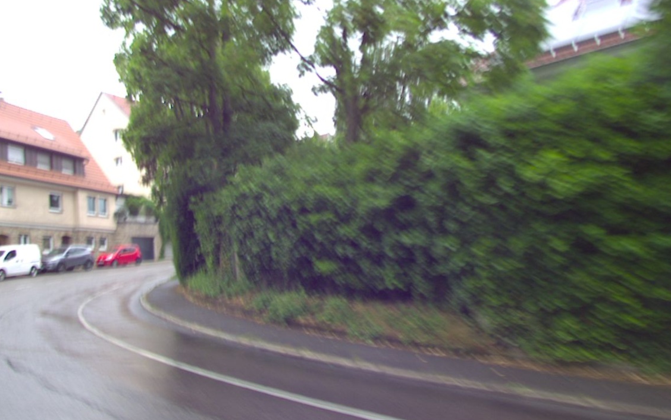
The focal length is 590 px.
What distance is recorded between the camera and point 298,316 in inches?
469

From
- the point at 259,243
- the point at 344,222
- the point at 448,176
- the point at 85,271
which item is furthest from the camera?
the point at 85,271

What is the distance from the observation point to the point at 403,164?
35.2 ft

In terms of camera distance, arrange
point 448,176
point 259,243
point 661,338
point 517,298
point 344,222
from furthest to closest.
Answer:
point 259,243 > point 344,222 > point 448,176 > point 517,298 > point 661,338

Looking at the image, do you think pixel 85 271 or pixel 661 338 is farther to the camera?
pixel 85 271

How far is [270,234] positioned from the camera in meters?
13.3

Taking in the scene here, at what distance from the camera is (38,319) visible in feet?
46.5

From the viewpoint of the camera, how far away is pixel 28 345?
1001 centimetres

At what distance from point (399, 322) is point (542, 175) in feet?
11.3

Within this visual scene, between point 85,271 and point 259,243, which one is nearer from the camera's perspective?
point 259,243

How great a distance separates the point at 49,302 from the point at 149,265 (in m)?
27.0

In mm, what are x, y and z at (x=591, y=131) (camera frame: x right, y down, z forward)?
(3140, -933, 8074)

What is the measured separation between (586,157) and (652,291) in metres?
1.77

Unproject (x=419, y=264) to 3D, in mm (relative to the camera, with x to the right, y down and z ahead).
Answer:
(1413, 912, 10482)

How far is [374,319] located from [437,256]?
59.3 inches

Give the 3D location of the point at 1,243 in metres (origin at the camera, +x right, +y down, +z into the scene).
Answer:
(-21.34, 1.98, 35.37)

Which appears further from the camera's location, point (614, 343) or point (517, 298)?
point (517, 298)

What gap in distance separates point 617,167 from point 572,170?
1.68 feet

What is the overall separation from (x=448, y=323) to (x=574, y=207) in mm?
2537

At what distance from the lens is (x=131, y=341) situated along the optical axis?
1075 cm

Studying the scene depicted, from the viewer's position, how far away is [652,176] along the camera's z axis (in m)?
7.89

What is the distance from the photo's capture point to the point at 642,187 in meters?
7.68

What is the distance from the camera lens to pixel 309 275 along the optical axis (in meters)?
12.7
